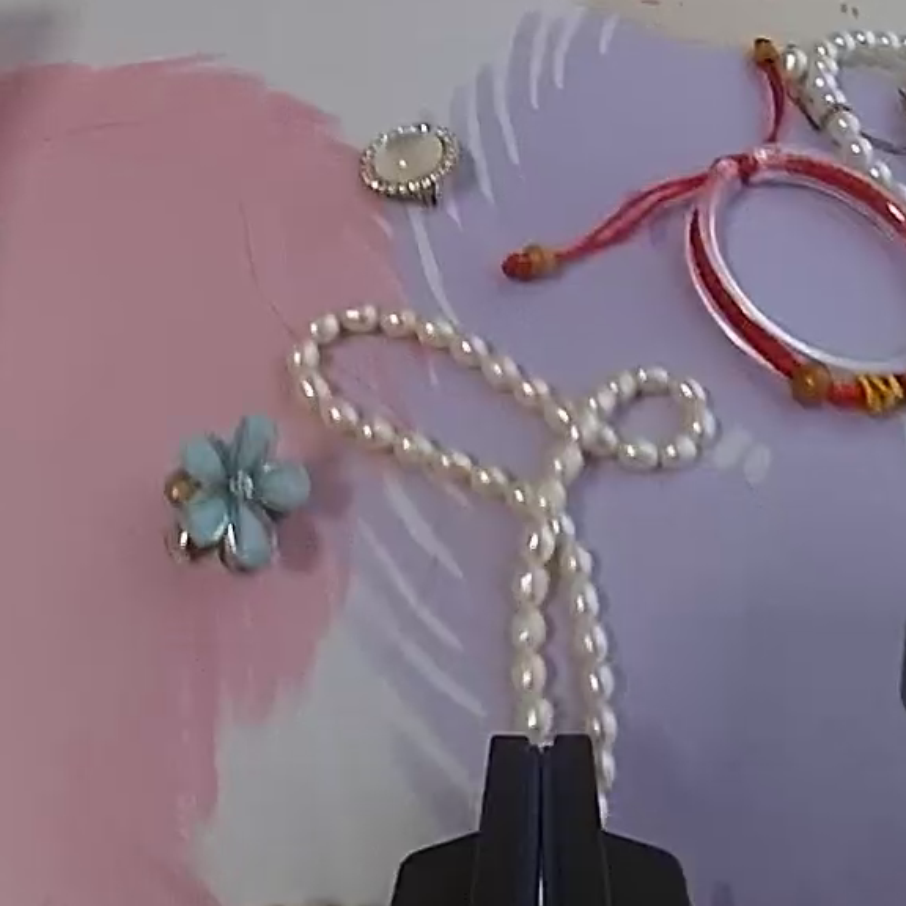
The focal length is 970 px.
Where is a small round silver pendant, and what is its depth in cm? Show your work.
Location: (408, 165)
Endpoints: (360, 163), (456, 163)
Apparent span = 456 − 360 = 96 px
Real span ≈ 1.8 cm
Depth = focal length × real span ÷ apparent span = 970 × 1.8 ÷ 96 = 18.2 cm
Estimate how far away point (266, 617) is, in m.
0.14
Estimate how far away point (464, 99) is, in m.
0.19
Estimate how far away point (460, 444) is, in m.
0.15
